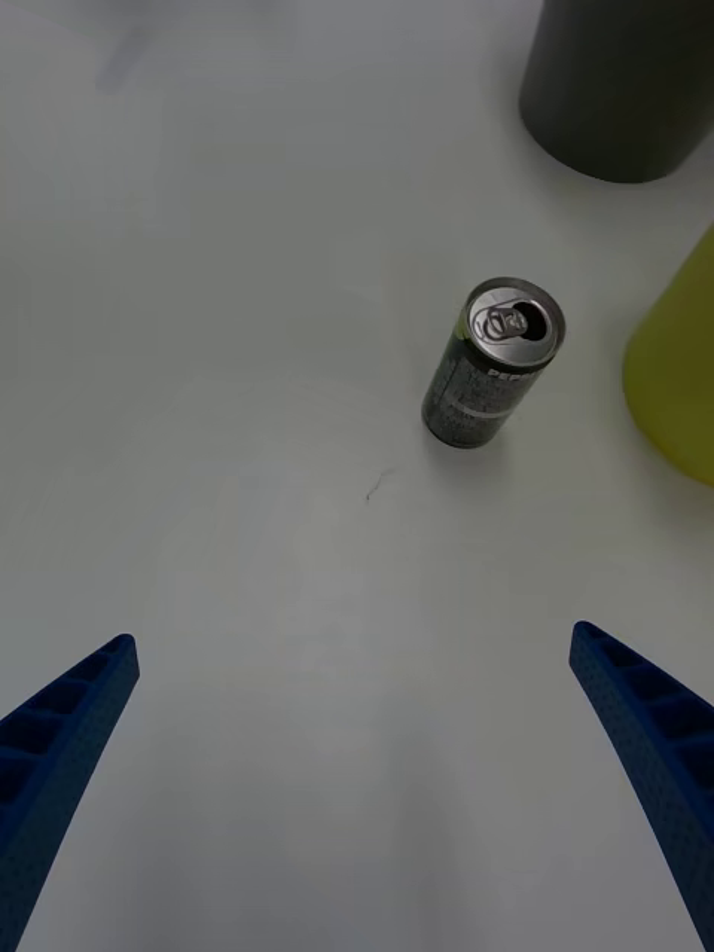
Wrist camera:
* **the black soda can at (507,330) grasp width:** 5 cm
